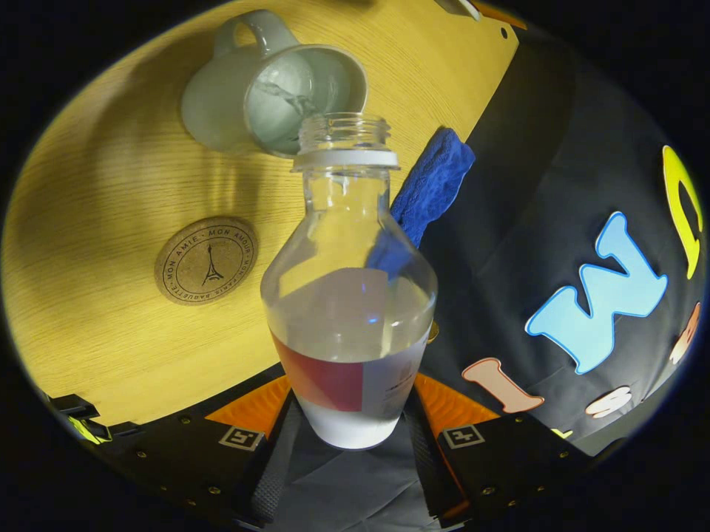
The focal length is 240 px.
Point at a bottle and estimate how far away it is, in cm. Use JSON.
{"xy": [347, 281], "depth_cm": 6.8}
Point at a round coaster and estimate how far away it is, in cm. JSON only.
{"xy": [206, 256], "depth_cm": 19.1}
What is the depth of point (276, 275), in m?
0.076
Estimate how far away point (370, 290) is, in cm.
6.7
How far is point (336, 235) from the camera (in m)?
0.071
